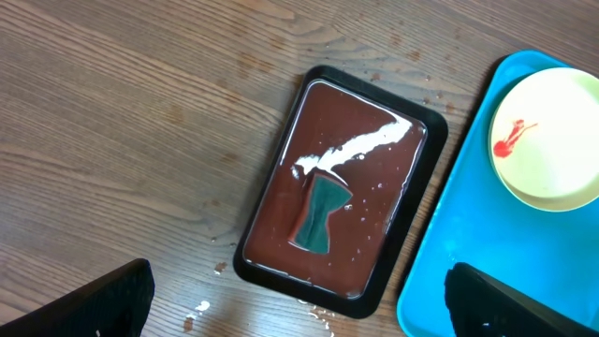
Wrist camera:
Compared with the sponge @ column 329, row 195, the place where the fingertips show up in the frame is lower.
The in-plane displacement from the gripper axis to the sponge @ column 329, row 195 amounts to 4 cm to the right and 13 cm down.
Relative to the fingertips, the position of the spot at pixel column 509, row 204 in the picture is higher.
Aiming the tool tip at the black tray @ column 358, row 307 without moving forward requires 8 cm to the right and 26 cm down.
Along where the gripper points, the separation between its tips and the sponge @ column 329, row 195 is 27 cm.
